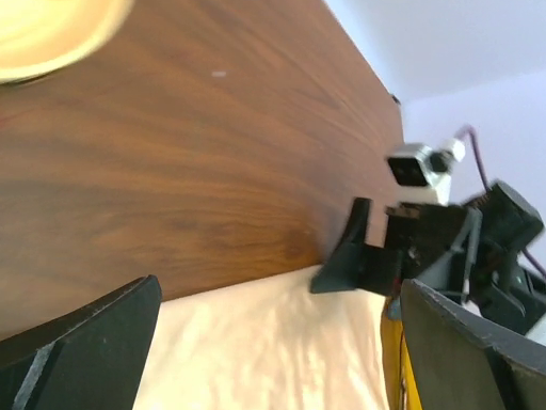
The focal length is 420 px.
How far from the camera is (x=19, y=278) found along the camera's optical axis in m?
0.172

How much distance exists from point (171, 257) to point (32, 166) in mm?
90

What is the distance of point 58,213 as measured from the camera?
0.627 ft

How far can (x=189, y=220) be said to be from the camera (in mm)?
266

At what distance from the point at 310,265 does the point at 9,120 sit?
29.3 centimetres

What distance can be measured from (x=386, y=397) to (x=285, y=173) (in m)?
0.376

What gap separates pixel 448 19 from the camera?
0.668 m

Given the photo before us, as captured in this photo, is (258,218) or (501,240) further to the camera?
(501,240)

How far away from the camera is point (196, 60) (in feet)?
0.977

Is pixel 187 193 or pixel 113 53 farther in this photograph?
pixel 187 193

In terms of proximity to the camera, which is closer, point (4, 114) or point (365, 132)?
point (4, 114)

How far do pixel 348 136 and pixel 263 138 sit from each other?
0.812 feet

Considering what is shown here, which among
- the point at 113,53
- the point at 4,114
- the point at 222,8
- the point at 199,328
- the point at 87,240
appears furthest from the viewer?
the point at 222,8

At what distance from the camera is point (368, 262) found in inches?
17.60

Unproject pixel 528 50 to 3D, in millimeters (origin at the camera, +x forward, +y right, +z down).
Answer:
(764, 488, -295)

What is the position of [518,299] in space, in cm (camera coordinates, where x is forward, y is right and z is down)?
(42.4, 26.4, 10.1)

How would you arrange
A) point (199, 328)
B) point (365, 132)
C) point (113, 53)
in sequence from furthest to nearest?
point (365, 132), point (199, 328), point (113, 53)

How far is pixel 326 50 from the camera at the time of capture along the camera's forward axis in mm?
552

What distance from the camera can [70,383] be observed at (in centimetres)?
9.2

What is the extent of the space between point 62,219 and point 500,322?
429 mm

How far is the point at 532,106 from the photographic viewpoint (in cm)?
87.4

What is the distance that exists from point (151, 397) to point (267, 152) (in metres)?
0.218

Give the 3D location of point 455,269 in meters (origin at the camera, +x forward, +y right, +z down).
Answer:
(0.361, 0.164, 0.058)
